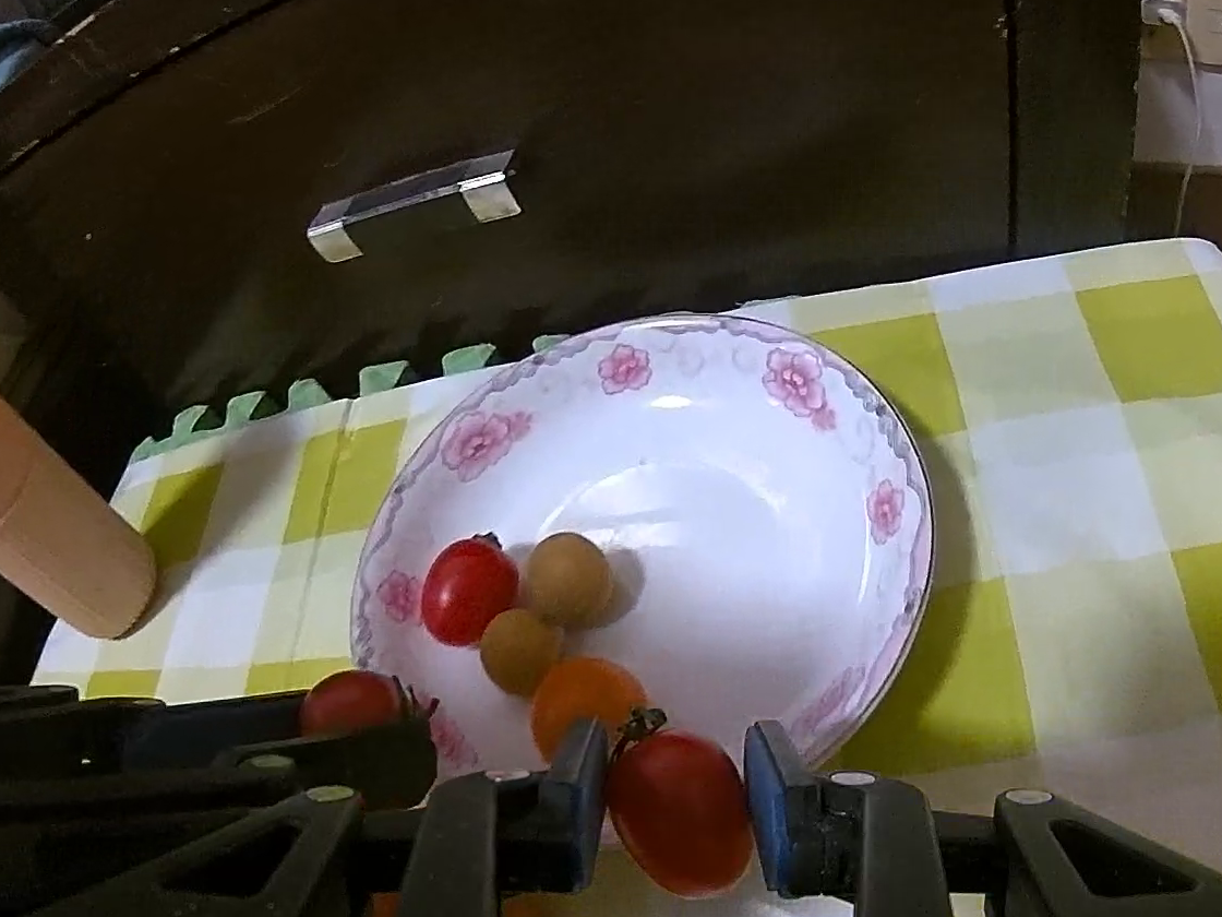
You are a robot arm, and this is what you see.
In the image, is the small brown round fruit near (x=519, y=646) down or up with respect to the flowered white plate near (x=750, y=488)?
down
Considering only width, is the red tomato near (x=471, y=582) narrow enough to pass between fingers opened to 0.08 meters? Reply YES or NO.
YES
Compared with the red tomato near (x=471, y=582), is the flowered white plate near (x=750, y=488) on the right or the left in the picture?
right
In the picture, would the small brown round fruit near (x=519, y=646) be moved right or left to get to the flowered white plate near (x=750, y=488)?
right
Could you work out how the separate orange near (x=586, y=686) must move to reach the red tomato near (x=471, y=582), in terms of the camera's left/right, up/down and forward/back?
left: 0.039 meters, up: 0.026 meters, forward: 0.035 meters
